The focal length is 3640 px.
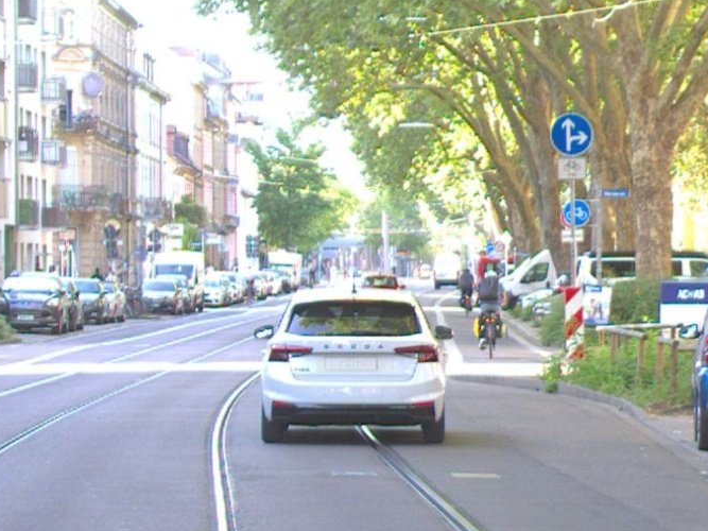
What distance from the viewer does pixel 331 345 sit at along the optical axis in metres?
32.8

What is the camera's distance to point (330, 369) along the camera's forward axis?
108 feet

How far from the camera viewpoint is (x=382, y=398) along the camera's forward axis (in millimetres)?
32568

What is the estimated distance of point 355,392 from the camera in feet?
107
